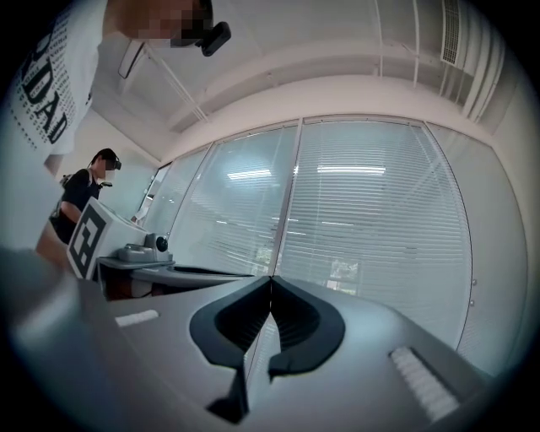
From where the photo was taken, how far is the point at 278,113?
118.6 cm

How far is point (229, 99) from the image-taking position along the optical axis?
1.831 m

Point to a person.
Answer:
(80, 198)

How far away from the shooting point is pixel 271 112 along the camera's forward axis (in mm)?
1244

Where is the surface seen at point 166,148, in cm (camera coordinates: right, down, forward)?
(-260.2, -161.0, 247.9)

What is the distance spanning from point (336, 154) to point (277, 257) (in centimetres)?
78.2

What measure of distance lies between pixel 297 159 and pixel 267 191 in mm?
331

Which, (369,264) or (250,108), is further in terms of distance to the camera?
(250,108)

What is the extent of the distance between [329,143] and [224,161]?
39.42 inches

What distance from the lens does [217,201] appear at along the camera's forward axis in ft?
3.463

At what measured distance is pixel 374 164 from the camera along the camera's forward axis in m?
0.656

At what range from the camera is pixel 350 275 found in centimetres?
53.1

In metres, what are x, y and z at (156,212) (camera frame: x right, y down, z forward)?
(-1.746, -0.014, 1.577)

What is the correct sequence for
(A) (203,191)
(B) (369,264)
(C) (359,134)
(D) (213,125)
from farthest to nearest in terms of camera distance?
(D) (213,125) → (A) (203,191) → (C) (359,134) → (B) (369,264)

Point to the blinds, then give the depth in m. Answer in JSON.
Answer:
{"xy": [380, 219], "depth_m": 0.555}

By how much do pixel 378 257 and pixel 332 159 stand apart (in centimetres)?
66.1

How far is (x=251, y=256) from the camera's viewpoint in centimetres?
76.0

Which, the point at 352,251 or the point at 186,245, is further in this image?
the point at 186,245

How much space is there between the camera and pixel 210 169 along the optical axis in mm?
1300
